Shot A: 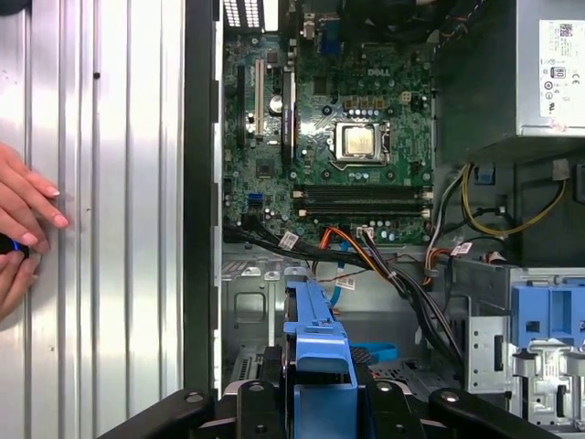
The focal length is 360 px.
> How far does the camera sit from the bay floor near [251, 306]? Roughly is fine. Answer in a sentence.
It's about 43 centimeters away.
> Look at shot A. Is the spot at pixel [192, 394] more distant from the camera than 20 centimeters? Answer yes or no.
no
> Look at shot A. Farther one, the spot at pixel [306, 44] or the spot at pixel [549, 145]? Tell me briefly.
the spot at pixel [306, 44]
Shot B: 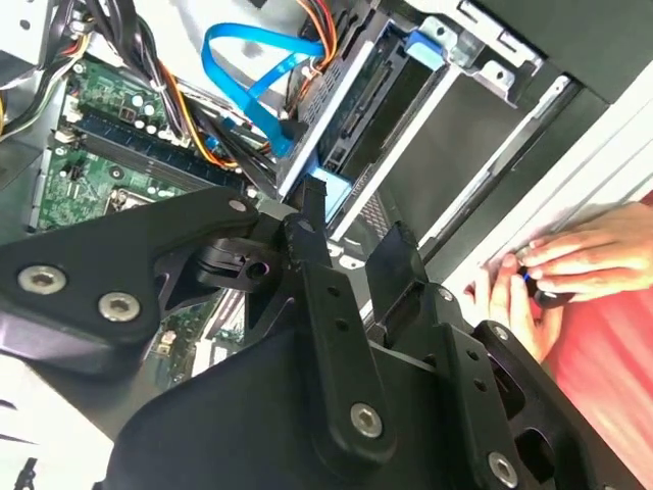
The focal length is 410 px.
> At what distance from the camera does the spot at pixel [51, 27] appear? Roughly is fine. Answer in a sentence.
I'd estimate 22 centimeters.
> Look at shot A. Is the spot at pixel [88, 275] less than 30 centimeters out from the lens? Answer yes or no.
no
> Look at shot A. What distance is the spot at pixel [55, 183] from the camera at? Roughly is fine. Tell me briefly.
Around 43 centimeters.
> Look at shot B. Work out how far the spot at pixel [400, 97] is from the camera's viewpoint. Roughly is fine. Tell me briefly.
About 19 centimeters.
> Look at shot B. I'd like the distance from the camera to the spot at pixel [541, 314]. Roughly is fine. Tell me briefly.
Maybe 49 centimeters.
